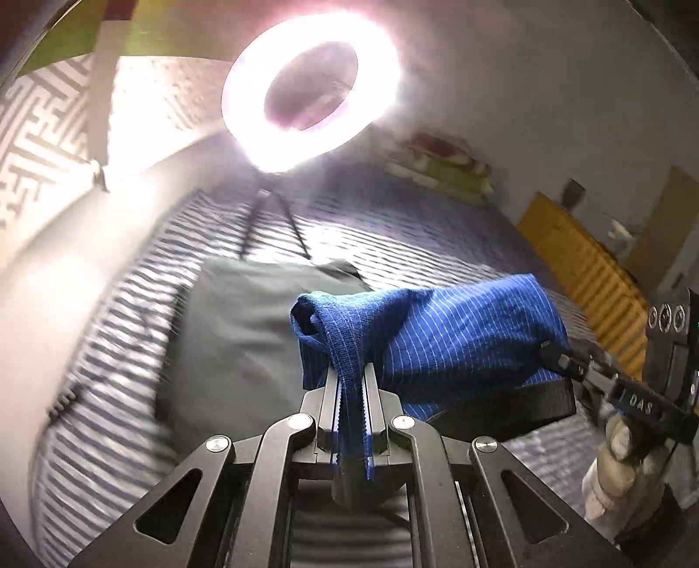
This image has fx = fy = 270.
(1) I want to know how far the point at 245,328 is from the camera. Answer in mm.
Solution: 266 millimeters
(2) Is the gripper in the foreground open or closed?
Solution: Closed, pinching something
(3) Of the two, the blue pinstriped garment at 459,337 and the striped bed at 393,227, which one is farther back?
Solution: The striped bed
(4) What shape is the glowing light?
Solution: A ring
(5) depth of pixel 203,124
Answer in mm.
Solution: 459 millimeters
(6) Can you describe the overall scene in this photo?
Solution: A gripper in the foreground is holding part of a blue cloth with thin pale lines, and another gripper-like device on the right is at the cloth's other end. Beneath the cloth is a flat dark grey item on a striped bed-like surface. A bright light on a stand glows behind them, with a patterned panel at the left and a yellow-orange slatted piece at the right.
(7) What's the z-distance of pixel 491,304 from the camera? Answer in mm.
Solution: 174 millimeters
